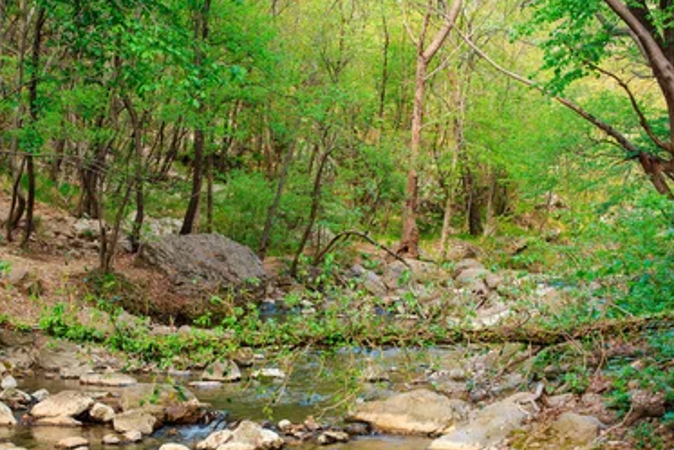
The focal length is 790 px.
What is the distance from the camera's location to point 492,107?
30.0m

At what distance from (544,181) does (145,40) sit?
1011 cm

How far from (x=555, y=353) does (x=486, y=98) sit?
2222cm

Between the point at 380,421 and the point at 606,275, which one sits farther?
the point at 380,421

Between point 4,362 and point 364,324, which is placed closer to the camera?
point 364,324

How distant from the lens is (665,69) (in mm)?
5396

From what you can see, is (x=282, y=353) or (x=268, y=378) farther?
(x=268, y=378)

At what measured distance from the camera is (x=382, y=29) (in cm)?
3104

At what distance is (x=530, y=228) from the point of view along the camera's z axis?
3497 cm

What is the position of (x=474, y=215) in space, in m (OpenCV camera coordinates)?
(5.98, -0.37, 34.89)

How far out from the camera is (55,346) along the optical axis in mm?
13483

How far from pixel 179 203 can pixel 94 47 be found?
1088 centimetres

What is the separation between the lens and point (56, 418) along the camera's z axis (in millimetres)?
9958

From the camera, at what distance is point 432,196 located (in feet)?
112

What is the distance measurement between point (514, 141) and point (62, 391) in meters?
19.6

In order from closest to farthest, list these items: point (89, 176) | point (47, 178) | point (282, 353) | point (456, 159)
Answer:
1. point (282, 353)
2. point (89, 176)
3. point (47, 178)
4. point (456, 159)

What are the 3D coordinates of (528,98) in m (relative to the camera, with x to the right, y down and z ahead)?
(7.00, -4.60, 29.66)

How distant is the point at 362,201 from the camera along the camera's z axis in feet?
96.9

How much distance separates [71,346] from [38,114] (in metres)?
5.20

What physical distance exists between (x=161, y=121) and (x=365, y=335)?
51.2 feet

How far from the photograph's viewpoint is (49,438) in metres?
9.20

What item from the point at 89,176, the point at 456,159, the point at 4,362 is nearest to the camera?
the point at 4,362

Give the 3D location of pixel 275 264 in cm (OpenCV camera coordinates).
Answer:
(-189, 123, 2419)
